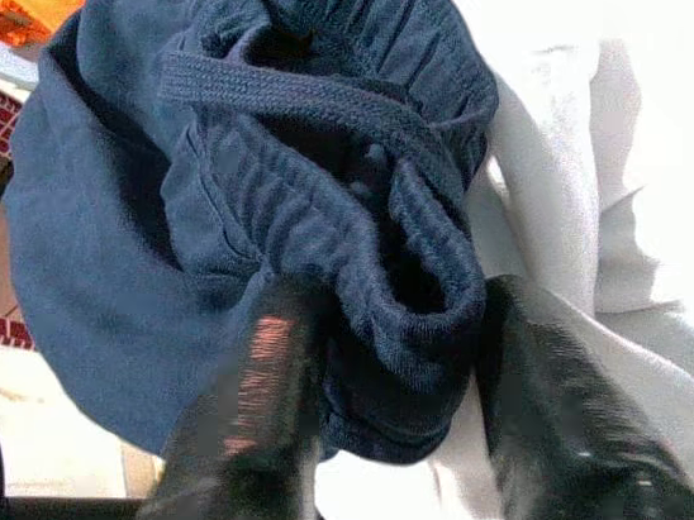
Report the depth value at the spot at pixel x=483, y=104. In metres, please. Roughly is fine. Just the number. 0.11
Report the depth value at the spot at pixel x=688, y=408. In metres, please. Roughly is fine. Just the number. 0.10
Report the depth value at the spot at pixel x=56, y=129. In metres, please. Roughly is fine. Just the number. 0.21
